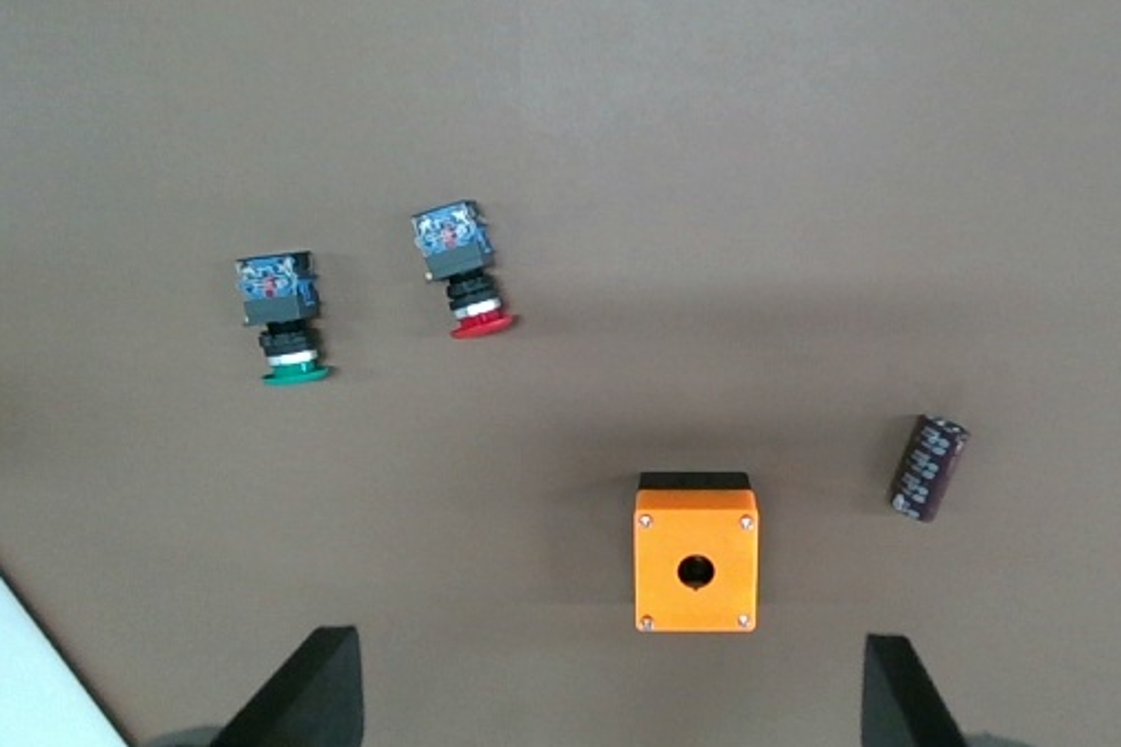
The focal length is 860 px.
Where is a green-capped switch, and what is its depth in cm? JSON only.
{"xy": [286, 313], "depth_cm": 50.5}
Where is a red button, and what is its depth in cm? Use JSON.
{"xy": [468, 273], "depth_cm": 50.6}
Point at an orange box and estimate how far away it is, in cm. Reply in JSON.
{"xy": [694, 559], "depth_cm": 52.6}
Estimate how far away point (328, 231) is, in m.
0.523
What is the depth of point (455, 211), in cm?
49.6
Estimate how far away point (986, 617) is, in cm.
58.2
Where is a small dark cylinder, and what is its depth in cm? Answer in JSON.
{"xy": [931, 464], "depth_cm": 53.0}
